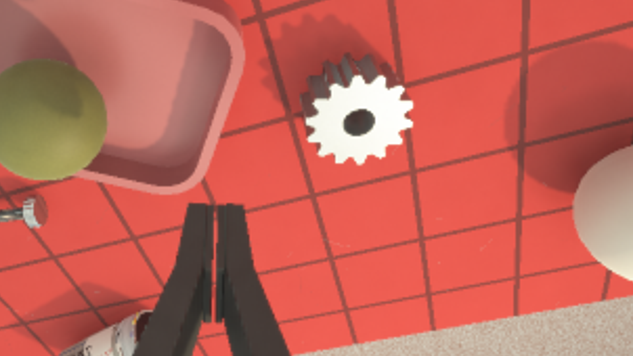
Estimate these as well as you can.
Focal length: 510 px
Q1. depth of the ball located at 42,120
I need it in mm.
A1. About 146 mm.

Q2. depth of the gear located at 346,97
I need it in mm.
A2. About 187 mm.

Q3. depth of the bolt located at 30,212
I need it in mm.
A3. About 204 mm.

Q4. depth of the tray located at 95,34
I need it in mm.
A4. About 170 mm.

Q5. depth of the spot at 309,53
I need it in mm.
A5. About 193 mm.

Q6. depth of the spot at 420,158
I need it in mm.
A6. About 234 mm.

